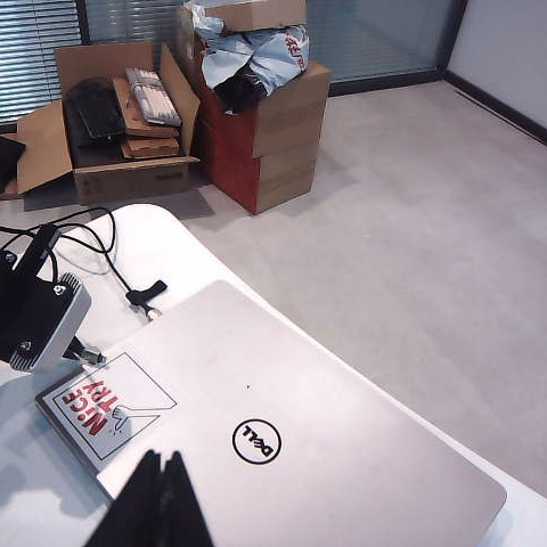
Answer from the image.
Q1. I'm aiming for the laptop @ (302, 456): left or right from here?
A1. Right

Q2. What's the depth to the laptop @ (302, 456)?
A2. About 41.7 centimetres

